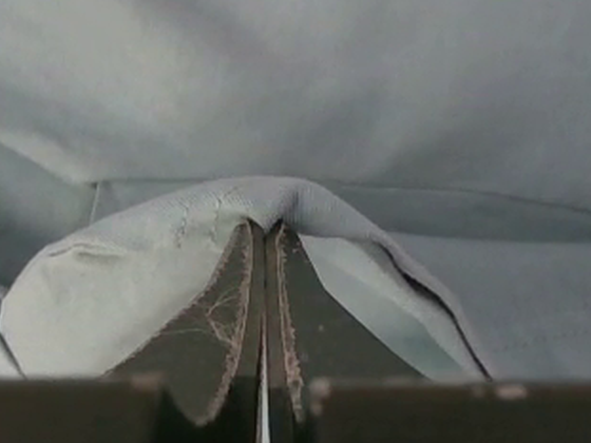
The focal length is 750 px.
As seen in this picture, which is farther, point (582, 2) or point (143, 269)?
point (143, 269)

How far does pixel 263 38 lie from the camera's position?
0.218 metres

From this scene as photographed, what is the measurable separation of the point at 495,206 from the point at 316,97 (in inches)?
2.31

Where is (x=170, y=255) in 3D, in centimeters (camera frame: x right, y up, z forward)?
(-3.6, -0.9, 21.2)

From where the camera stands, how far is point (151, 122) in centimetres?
22.6

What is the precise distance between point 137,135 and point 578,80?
0.422 ft

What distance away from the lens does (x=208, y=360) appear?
0.084 meters

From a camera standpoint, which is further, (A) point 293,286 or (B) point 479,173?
(B) point 479,173

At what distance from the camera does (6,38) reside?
236 millimetres

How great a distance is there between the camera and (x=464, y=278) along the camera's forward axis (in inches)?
7.93

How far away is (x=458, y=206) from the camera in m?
0.210

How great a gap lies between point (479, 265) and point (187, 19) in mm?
111

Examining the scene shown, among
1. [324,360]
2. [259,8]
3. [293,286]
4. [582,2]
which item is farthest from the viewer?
[259,8]

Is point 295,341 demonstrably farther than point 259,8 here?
No

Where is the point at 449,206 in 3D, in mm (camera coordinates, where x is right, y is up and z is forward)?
(43, 5, 211)

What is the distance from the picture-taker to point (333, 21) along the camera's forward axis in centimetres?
21.2

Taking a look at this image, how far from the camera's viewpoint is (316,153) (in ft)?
0.708

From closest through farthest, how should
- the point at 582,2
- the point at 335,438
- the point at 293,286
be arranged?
the point at 335,438
the point at 293,286
the point at 582,2

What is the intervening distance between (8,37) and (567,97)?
17.2 cm

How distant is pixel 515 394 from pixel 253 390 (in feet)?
0.146

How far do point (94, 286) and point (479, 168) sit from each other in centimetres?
12.0

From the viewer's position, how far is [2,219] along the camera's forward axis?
249mm

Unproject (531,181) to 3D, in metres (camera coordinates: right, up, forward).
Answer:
(0.064, 0.011, 0.204)
